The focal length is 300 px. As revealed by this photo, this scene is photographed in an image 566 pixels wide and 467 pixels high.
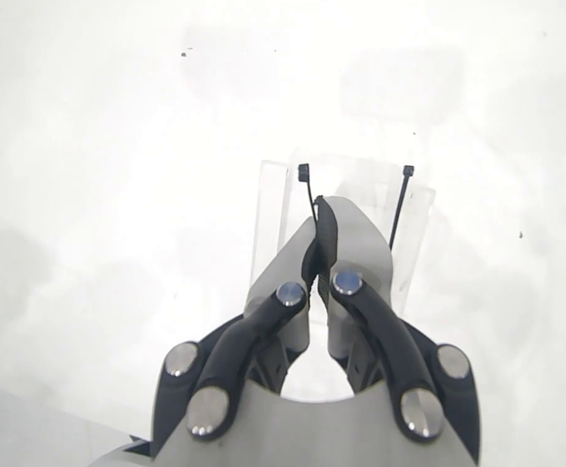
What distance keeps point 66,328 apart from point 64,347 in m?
0.02

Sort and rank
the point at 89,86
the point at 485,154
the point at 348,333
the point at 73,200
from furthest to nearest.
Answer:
the point at 73,200
the point at 89,86
the point at 485,154
the point at 348,333

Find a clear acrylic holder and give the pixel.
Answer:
(270, 206)

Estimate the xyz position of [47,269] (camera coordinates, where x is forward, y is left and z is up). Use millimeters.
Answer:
(285, 206, -31)

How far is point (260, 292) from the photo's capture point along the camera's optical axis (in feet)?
0.28

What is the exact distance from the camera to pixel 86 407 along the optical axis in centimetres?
32.8

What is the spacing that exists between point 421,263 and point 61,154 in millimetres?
285

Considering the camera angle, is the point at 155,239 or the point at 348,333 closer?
the point at 348,333

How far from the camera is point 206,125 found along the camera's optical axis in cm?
19.6

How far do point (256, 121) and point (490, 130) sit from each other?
0.14 meters

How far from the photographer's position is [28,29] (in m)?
0.22

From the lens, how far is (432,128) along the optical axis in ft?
0.50

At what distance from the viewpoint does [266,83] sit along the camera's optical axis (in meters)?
0.17

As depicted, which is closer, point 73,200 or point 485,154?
point 485,154

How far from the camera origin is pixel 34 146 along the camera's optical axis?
0.25 m

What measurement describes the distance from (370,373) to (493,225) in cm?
14.5

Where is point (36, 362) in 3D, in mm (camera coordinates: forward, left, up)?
(329, 245, -130)

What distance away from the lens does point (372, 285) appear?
83 mm
